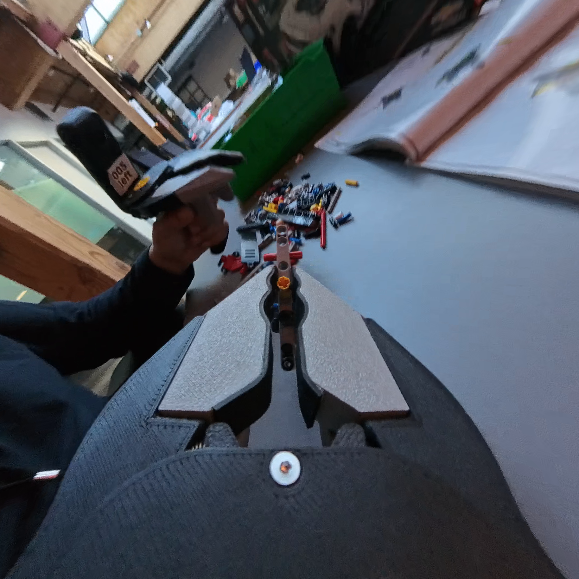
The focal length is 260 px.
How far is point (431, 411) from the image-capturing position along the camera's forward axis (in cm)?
6.5

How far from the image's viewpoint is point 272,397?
0.627ft

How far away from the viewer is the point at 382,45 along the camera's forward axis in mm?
438

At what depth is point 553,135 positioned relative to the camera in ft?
0.535

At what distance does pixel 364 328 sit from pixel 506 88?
0.265m

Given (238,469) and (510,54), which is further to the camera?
(510,54)

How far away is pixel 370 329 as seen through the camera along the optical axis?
0.297 feet

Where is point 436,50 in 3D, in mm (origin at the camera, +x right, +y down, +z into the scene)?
(197, -321, 353)

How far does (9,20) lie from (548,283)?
6055 millimetres

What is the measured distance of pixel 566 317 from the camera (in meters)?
0.113

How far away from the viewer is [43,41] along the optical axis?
3.592 m

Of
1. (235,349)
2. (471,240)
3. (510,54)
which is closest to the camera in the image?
(235,349)

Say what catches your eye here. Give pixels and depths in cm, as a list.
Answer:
- partly built model (282, 252): 15.4 cm
- green bin (286, 121): 46.1 cm

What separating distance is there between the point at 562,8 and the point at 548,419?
0.305 meters

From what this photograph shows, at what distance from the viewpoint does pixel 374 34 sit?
0.433m

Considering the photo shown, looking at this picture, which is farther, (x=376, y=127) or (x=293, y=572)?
(x=376, y=127)

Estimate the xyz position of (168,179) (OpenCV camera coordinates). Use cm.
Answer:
(-14.1, -12.8, 29.5)

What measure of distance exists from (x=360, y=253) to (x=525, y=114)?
0.479ft
